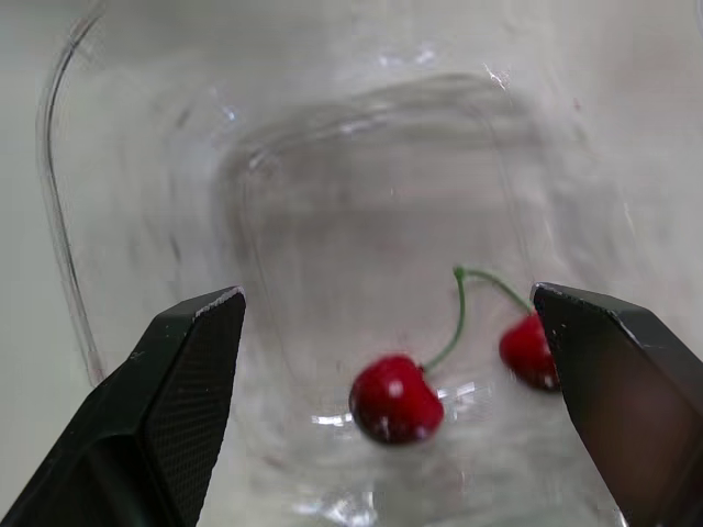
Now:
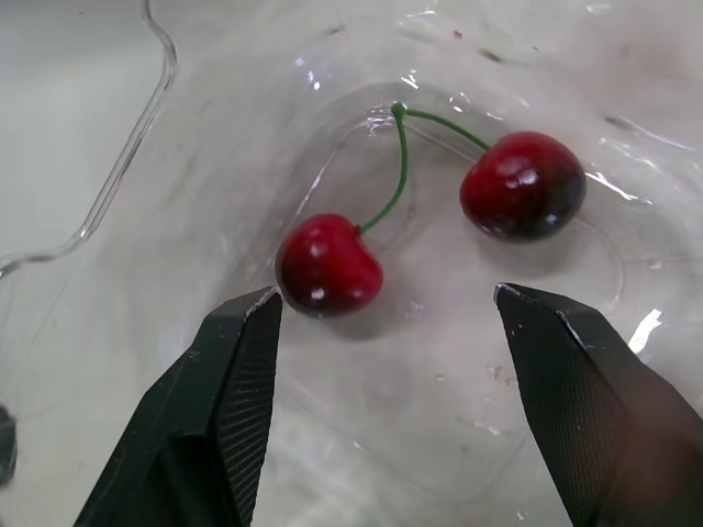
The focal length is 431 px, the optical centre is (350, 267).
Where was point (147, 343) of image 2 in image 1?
hidden
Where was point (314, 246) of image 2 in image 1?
moved
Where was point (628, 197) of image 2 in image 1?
hidden
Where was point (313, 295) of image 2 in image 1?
moved
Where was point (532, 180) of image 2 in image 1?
moved
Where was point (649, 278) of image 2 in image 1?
hidden
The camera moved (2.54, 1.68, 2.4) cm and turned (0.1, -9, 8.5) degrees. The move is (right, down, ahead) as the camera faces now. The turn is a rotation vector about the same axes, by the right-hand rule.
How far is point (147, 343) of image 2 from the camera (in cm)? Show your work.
In image 1: hidden, so can't triangulate
Depth by eye ≈ 15.6 cm
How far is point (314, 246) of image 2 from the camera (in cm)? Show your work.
In image 1: it moved, so can't triangulate
Depth by eye ≈ 13.0 cm
